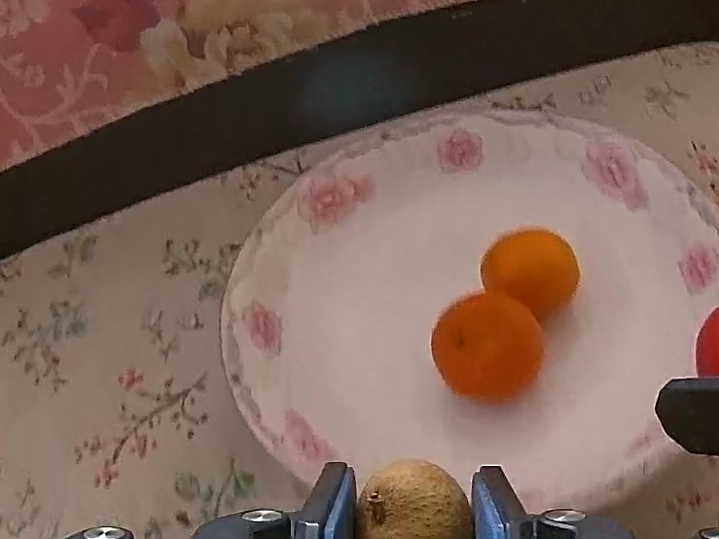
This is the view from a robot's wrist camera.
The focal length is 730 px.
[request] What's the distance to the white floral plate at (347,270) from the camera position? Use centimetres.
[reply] Approx. 28.6 cm.
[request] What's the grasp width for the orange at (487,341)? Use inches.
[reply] Approx. 1.4 in.
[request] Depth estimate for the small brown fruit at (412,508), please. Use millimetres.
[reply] Approx. 141 mm.
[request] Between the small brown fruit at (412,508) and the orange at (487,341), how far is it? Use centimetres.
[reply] Approx. 9.5 cm.
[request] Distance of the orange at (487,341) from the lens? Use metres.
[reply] Approx. 0.229 m.
